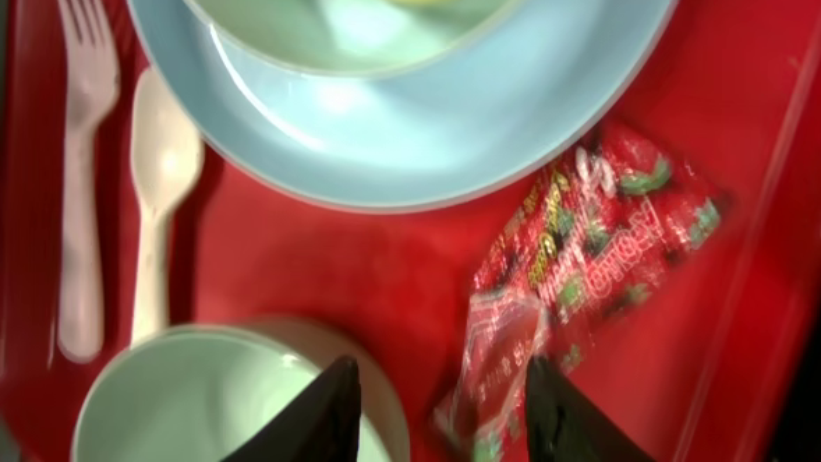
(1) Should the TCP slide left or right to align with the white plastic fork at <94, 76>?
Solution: Left
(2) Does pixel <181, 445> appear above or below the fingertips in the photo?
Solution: Below
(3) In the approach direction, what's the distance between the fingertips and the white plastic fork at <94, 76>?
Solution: About 0.115 metres
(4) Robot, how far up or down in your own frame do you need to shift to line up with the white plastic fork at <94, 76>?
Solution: 0.045 metres up
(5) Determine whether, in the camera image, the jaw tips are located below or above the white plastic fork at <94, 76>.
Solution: Below
